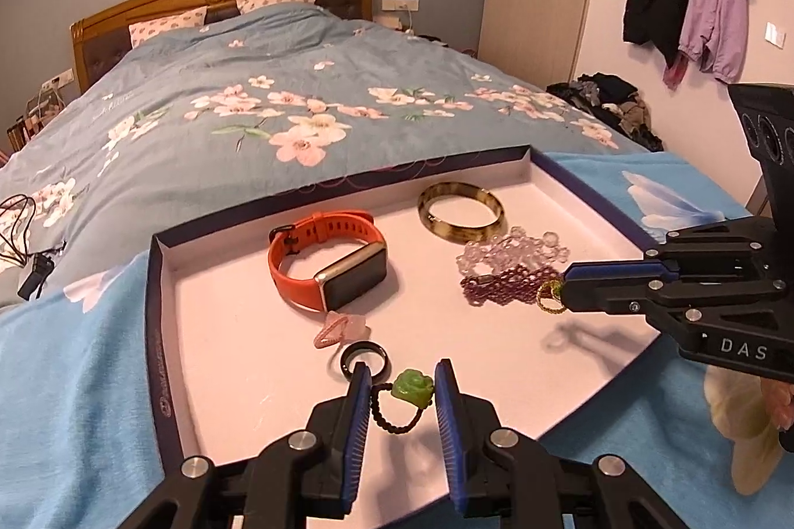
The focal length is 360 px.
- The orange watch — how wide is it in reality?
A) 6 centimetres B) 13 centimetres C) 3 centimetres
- A
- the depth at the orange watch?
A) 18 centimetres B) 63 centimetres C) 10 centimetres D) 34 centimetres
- A
